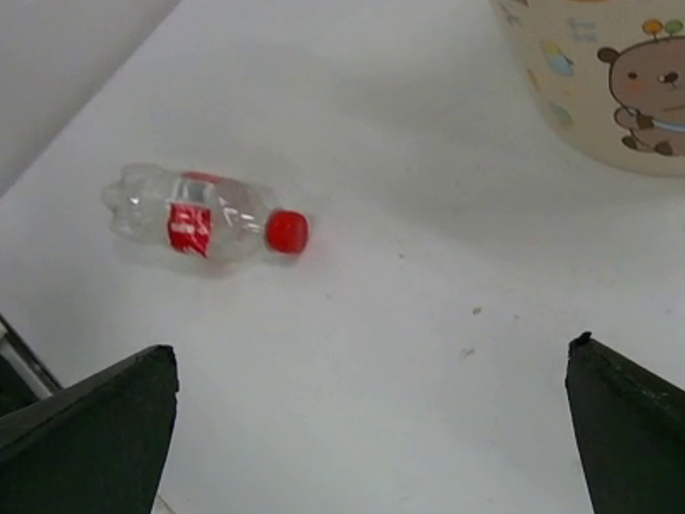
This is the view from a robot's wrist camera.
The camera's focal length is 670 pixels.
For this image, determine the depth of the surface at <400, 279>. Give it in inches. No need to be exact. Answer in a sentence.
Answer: The camera sees the surface at <400, 279> at a depth of 17 inches.
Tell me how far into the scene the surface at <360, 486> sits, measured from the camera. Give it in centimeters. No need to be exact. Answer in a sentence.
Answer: In camera coordinates, the surface at <360, 486> has a depth of 37 centimeters.
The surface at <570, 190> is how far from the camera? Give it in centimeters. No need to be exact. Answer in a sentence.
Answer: In camera coordinates, the surface at <570, 190> has a depth of 41 centimeters.
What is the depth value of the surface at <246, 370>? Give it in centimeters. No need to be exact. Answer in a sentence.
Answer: Along the camera's viewing axis, the surface at <246, 370> is 45 centimeters out.
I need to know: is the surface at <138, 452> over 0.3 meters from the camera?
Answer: No
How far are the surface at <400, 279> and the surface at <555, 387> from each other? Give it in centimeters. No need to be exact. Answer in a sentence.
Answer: The real-world distance between the surface at <400, 279> and the surface at <555, 387> is approximately 12 centimeters.
